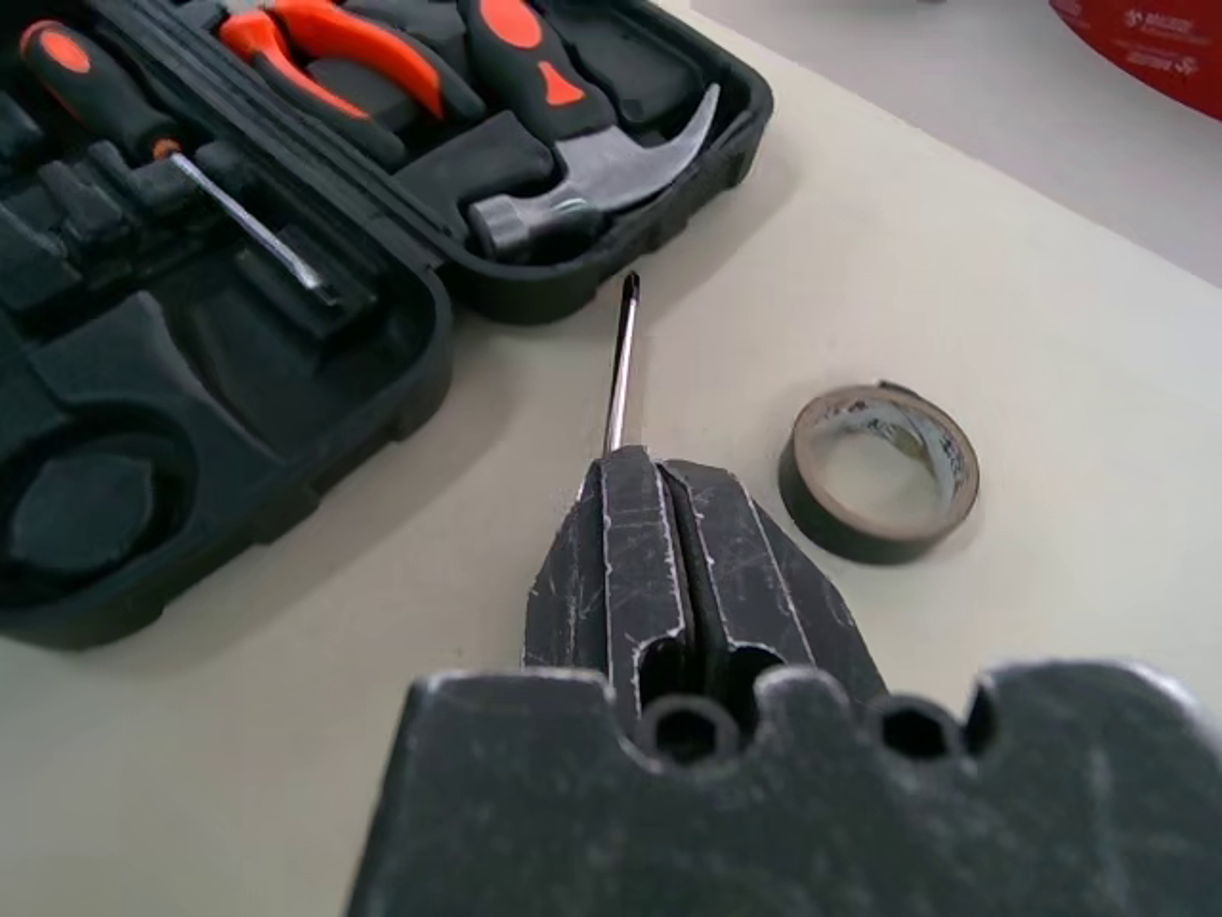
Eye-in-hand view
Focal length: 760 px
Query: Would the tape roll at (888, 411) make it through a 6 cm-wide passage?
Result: yes
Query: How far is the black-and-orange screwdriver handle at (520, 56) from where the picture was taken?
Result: 26.7 cm
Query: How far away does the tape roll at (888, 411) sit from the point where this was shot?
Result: 20.9 cm
